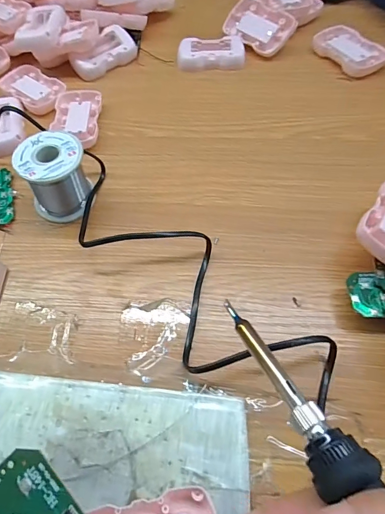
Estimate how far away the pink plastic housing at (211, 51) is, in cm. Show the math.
Endpoints: (176, 55), (245, 52)
True size ~ 9.1 cm
Size in pixels = sqrt((245 - 176)**2 + (55 - 52)**2) = 69 px
Focal length ~ 360 px
Depth = focal length * true size / size in pixels = 360 * 9.1 / 69 = 47.5 cm
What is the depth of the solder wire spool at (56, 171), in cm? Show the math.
Endpoints: (51, 131), (51, 221)
True size ~ 8.8 cm
Size in pixels = 221 - 131 = 90 px
Depth = focal length * true size / size in pixels = 360 * 8.8 / 90 = 35.2 cm
